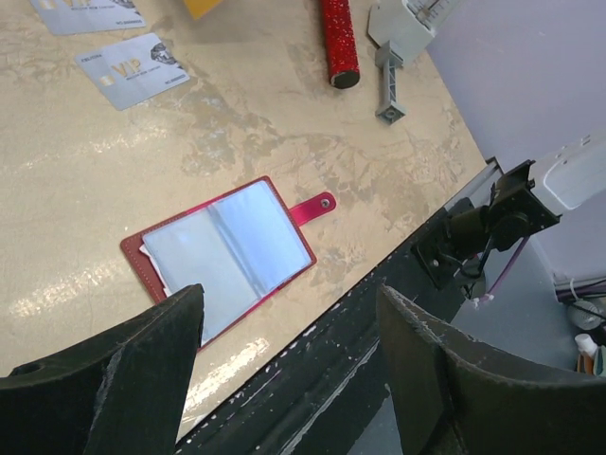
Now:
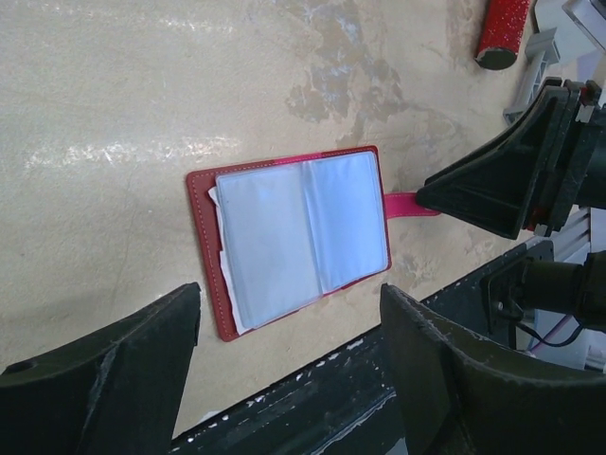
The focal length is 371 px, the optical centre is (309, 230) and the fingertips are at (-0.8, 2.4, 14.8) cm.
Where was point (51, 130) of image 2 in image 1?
[10, 243]
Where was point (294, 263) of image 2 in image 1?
[228, 280]
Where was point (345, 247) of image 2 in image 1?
[268, 257]
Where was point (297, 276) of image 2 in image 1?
[234, 289]
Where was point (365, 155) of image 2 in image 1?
[259, 185]
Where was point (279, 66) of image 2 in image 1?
[167, 146]
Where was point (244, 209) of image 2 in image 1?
[172, 253]
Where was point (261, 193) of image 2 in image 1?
[182, 237]
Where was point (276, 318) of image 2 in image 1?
[227, 325]
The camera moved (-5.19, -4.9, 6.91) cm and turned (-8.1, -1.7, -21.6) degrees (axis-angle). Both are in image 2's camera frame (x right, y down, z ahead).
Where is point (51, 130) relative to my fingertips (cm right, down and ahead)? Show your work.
Same point in image 1: (10, 243)
Lens distortion: small
With the camera's turn undone = (10, 243) rotated by (8.1, 1.7, 21.6) degrees = (46, 82)
Disparity in y = 82 - 130 = -48 px
Pixels from centre = 82 - 230 = -148 px
Depth = (focal length · move down - pixels from centre · move ahead) / disparity = (371 · (-4.9) - (-148) · 6.91) / (-48) = (-1817.9 - (-1022.68)) / (-48) = -795.22 / (-48) = 16.6 cm
Right of the camera ≈ -11.7 cm
Down from the camera ≈ -4.6 cm
From the fingertips = (right, down, depth) - fingertips = (-11.7, -4.6, 16.6) - (-0.8, 2.4, 14.8) = (-10.9, -7.0, 1.8) cm
Between the fingers? no
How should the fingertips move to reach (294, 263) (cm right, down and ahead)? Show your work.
Same point in image 1: (228, 280)
Lens distortion: small
With the camera's turn undone = (228, 280) rotated by (8.1, 1.7, 21.6) degrees = (237, 197)
Disparity in y = 197 - 263 = -66 px
Pixels from centre = 197 - 230 = -33 px
Depth = (focal length · move down - pixels from centre · move ahead) / disparity = (371 · (-4.9) - (-33) · 6.91) / (-66) = (-1817.9 - (-228.03)) / (-66) = -1589.87 / (-66) = 24.1 cm
Right of the camera = (x - centre x) · depth / focal length = (294 - 309) · 24.1 / 371 = -1.0 cm
Down from the camera = (y - centre y) · depth / focal length = (263 - 230) · 24.1 / 371 = 2.1 cm
From the fingertips = (right, down, depth) - fingertips = (-1.0, 2.1, 24.1) - (-0.8, 2.4, 14.8) = (-0.2, -0.3, 9.3) cm
Between the fingers? no
